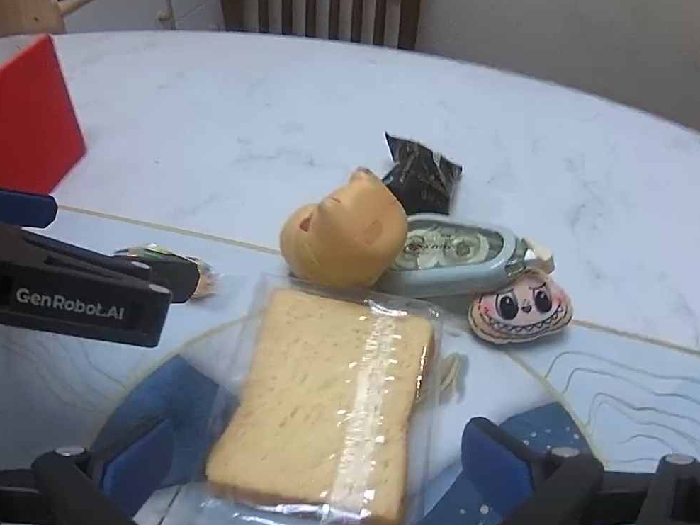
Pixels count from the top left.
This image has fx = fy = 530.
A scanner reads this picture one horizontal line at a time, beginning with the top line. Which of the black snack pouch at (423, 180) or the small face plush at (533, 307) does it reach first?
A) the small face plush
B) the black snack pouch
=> B
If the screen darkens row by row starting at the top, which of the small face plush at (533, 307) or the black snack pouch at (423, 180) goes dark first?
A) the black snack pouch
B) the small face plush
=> A
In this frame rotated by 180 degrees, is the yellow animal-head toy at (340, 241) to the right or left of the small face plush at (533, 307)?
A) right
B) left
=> A
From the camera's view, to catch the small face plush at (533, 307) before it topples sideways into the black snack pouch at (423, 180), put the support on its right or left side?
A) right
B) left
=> B
